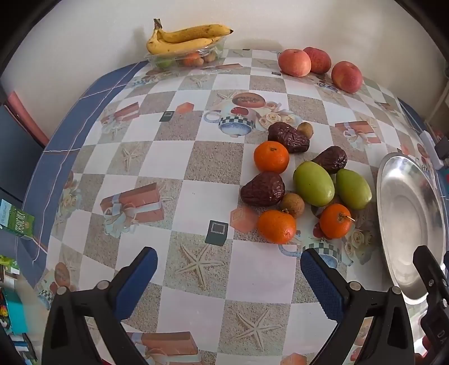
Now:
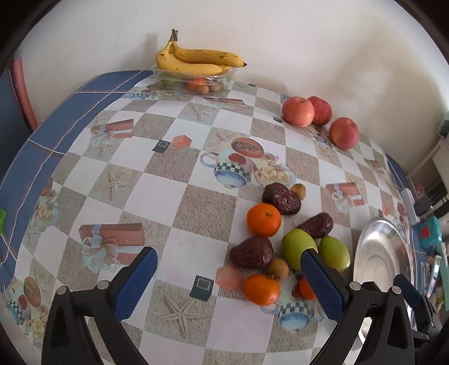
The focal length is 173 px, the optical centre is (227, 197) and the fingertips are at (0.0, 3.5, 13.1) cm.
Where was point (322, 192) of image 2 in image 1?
[332, 131]
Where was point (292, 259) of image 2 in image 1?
[306, 192]
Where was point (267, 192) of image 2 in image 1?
[270, 131]
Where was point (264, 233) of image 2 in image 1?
[272, 168]
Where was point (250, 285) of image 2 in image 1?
[261, 218]
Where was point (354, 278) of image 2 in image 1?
[379, 218]
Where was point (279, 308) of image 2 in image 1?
[301, 249]
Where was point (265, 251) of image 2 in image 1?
[274, 183]
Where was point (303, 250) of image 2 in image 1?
[316, 182]
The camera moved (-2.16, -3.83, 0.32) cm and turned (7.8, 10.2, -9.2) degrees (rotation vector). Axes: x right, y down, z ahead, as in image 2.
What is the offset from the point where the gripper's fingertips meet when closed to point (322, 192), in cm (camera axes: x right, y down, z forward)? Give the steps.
Match in image 1: (332, 131)
Lens distortion: too large to triangulate
Depth ≈ 25.0 cm
Right of the camera ≈ 15.5 cm
Down from the camera ≈ -0.8 cm
From the fingertips = (right, down, depth) - fingertips = (15.5, -0.8, 25.0) - (0.0, 3.5, 13.1) = (15.5, -4.3, 11.9) cm
Would closing now pinch that exact spot? no
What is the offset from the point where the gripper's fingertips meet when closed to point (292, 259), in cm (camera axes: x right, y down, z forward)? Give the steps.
Match in image 1: (306, 192)
Lens distortion: too large to triangulate
Depth ≈ 16.6 cm
Right of the camera ≈ 7.0 cm
Down from the camera ≈ 6.6 cm
From the fingertips = (right, down, depth) - fingertips = (7.0, 6.6, 16.6) - (0.0, 3.5, 13.1) = (7.0, 3.1, 3.5) cm
Would closing now pinch that exact spot? no
